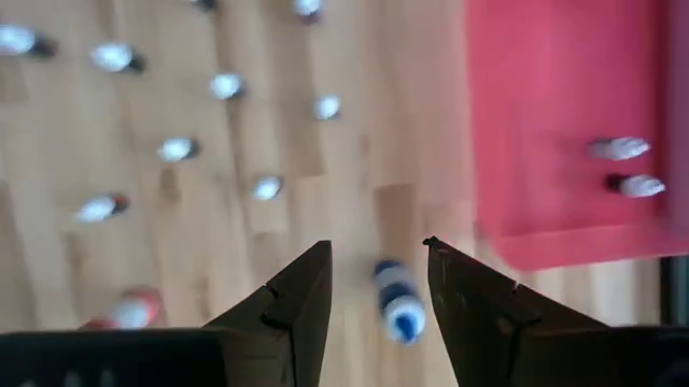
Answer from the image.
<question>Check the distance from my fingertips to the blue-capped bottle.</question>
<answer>Something like 6.5 inches.</answer>
